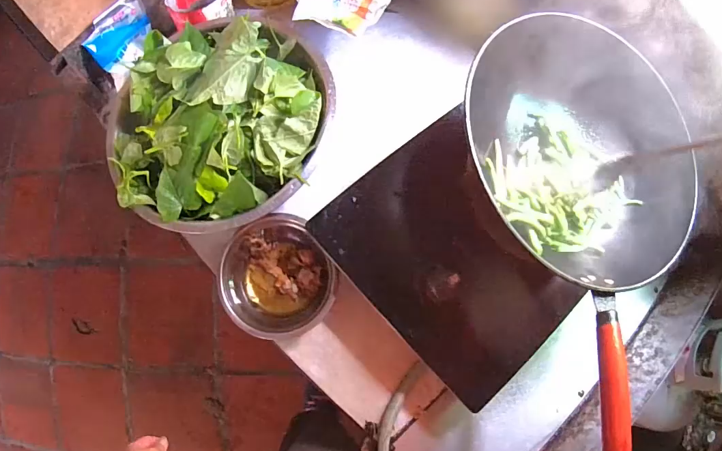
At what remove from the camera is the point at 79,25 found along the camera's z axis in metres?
0.510

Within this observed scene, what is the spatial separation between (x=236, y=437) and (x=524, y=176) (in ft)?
3.846

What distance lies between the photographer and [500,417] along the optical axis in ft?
1.960

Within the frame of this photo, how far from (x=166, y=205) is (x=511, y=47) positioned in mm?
533

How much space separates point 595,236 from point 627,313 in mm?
359

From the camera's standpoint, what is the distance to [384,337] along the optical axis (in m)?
0.599

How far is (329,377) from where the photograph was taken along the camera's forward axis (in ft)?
1.911

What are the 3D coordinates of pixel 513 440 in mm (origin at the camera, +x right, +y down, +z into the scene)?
(245, 351, 589)

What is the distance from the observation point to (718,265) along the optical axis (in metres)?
0.585

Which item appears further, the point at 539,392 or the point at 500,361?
the point at 539,392

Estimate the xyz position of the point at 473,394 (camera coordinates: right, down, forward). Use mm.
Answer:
(147, 225, 514)

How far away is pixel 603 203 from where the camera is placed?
48.0cm

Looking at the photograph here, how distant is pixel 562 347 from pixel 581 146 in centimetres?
35.1

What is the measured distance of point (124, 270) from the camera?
4.183 feet

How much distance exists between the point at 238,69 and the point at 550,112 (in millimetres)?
427

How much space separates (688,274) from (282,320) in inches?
28.97

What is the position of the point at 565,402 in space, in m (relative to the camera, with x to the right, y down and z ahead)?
(0.348, 0.302, 0.613)

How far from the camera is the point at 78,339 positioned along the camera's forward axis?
125.7 centimetres

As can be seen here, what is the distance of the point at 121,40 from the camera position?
1.957 ft
